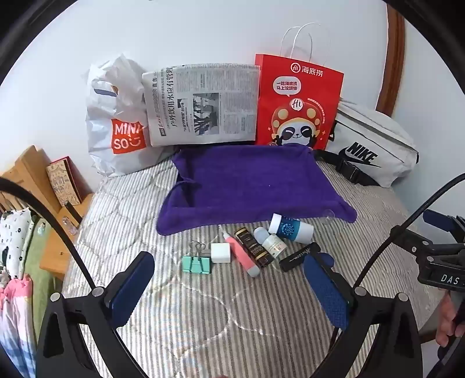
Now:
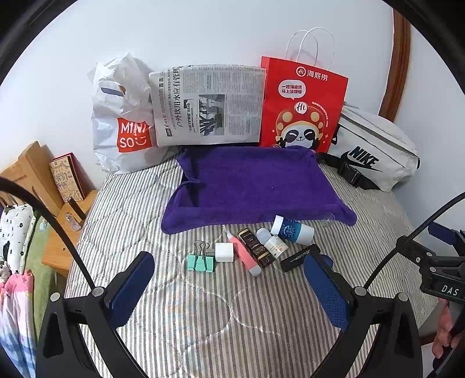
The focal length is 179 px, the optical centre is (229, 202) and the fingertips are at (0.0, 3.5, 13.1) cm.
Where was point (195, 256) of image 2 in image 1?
[190, 257]
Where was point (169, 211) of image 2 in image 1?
[164, 212]
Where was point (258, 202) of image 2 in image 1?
[255, 201]
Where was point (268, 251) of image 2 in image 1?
[266, 250]
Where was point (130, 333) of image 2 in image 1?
[126, 337]
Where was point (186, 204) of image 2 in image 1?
[181, 205]
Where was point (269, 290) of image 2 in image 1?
[268, 291]
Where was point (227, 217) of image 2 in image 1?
[223, 217]
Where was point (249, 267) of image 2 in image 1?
[247, 268]
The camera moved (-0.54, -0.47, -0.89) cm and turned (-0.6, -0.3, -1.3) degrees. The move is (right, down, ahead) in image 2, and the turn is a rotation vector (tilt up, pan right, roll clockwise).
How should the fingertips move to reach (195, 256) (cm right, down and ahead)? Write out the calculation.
In image 1: (190, 257)
Lens distortion: small
With the camera's turn undone = (190, 257) rotated by (0.6, 0.3, 1.3) degrees = (190, 254)
Parallax in x = 190 - 195 = -5 px, too small to triangulate
Estimated depth: about 27.2 cm
Right of the camera: about -5.5 cm
Down from the camera: about 8.6 cm
Offset = (right, down, depth) - fingertips = (-5.5, 8.6, 27.2) - (0.0, 3.5, 13.1) = (-5.5, 5.1, 14.1) cm
Would closing now pinch that exact spot? no
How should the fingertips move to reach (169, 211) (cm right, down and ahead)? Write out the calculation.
In image 1: (164, 212)
Lens distortion: small
With the camera's turn undone = (164, 212) rotated by (0.6, 0.3, 1.3) degrees = (165, 209)
Parallax in x = 165 - 169 = -4 px, too small to triangulate
Estimated depth: about 31.1 cm
Right of the camera: about -10.9 cm
Down from the camera: about 1.7 cm
Offset = (right, down, depth) - fingertips = (-10.9, 1.7, 31.1) - (0.0, 3.5, 13.1) = (-10.9, -1.8, 18.0) cm
Would closing now pinch that exact spot? no
